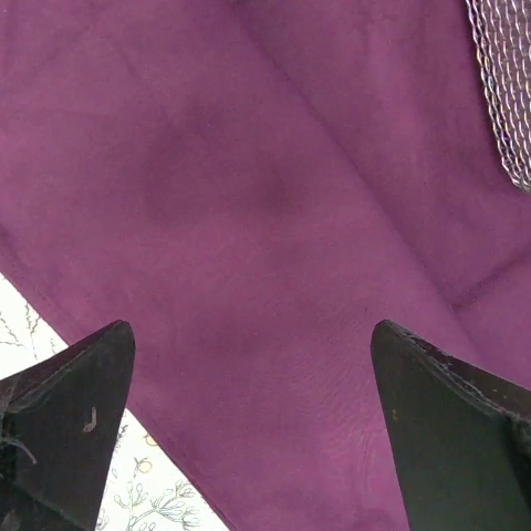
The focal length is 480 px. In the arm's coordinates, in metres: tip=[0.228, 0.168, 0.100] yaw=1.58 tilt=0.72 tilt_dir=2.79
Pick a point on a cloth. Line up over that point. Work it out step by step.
Cloth: pixel (209, 163)
Going straight down, the gripper lands at: (197, 270)
Gap right in the image ≈ 0.007 m
Gap up in the image ≈ 0.052 m
Image right, in the arm's axes = (cos(yaw), sin(yaw)) = (cos(1.58), sin(1.58)) = (-0.009, 1.000)
Image up, in the arm's axes = (-sin(yaw), cos(yaw)) = (-1.000, -0.009)
Move = gap right × image right + gap up × image up = 0.007 × (-0.009, 1.000) + 0.052 × (-1.000, -0.009) = (-0.052, 0.007) m
New position = tip + move = (0.228, 0.168) + (-0.052, 0.007) = (0.176, 0.175) m
Distance to move = √((-0.052)² + 0.007²) = 0.052 m
Already lined up (within 0.02 m)? 0.052 ≥ 0.02, so no
